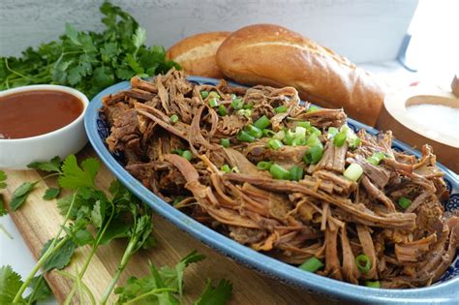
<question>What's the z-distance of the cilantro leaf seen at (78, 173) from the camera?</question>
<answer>I'd estimate 38.2 centimeters.</answer>
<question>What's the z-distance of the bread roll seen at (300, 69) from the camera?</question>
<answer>I'd estimate 48.0 centimeters.</answer>
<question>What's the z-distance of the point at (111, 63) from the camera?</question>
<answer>I'd estimate 47.2 centimeters.</answer>
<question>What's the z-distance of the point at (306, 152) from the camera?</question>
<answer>I'd estimate 35.3 centimeters.</answer>
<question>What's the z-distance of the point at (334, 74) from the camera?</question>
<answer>I'd estimate 49.1 centimeters.</answer>
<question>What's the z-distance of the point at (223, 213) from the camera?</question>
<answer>I'd estimate 33.6 centimeters.</answer>
